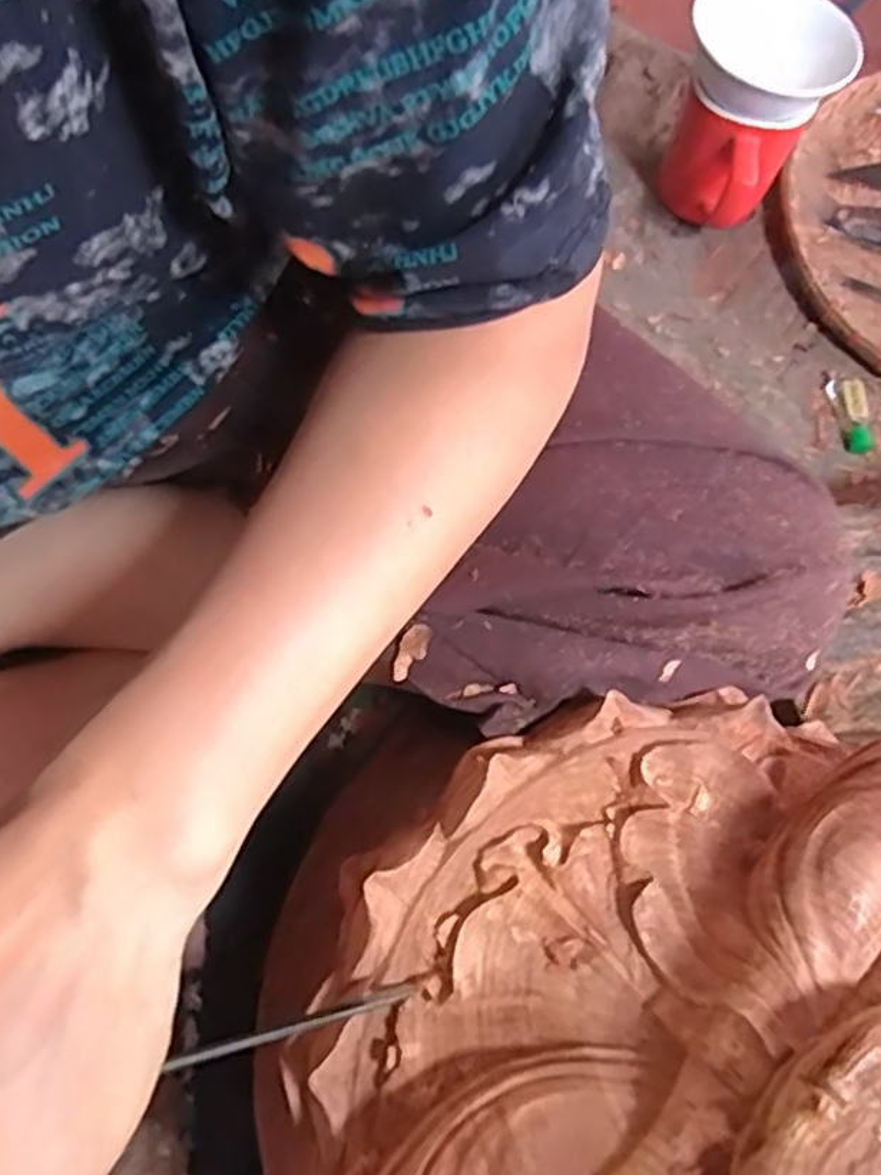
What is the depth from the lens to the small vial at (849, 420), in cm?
49.3
